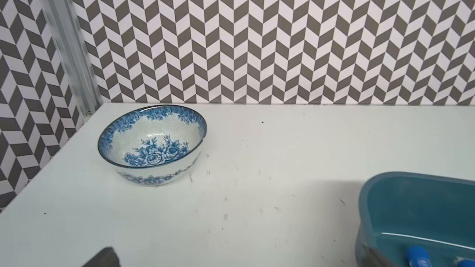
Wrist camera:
At what distance from the camera does the tray at [427, 194] appear?
22.5 centimetres
What's the sideways correction so the jaws line up with the tray at [427, 194]?
18.3 centimetres right
